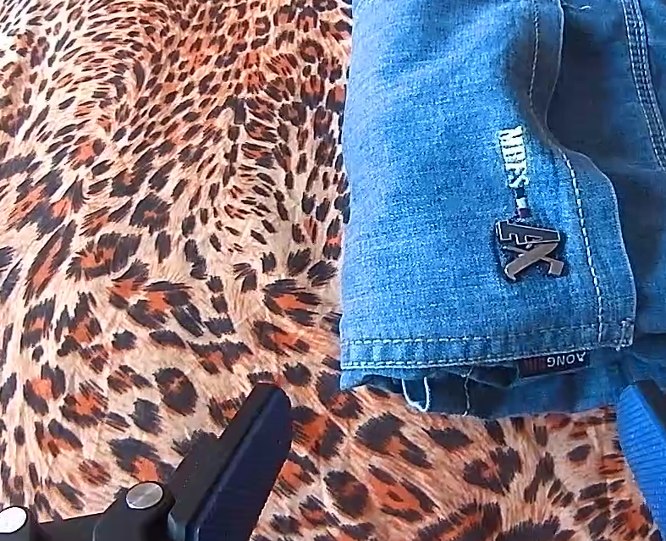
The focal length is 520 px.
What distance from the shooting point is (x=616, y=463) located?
20.2 cm

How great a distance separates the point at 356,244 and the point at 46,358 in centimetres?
18.1

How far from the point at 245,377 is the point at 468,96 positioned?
0.500 ft

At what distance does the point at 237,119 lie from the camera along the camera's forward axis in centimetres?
26.7

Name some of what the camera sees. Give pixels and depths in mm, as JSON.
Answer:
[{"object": "small silver metal letter logo", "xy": [529, 255], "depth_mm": 149}]

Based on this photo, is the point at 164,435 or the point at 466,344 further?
the point at 164,435

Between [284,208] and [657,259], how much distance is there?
0.169m

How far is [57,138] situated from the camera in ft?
0.883

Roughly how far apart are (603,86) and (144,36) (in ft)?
0.861

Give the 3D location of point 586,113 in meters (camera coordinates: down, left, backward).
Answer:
(-0.062, -0.097, -0.179)

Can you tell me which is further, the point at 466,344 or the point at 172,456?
the point at 172,456

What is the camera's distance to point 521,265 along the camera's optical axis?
148mm

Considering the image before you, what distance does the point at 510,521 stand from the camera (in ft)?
0.659

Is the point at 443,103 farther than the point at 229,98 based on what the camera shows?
No

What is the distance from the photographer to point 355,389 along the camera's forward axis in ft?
0.735

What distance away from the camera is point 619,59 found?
18.4cm

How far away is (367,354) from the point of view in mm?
154

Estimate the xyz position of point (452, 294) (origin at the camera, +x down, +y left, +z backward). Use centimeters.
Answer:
(0.7, -3.5, -14.9)
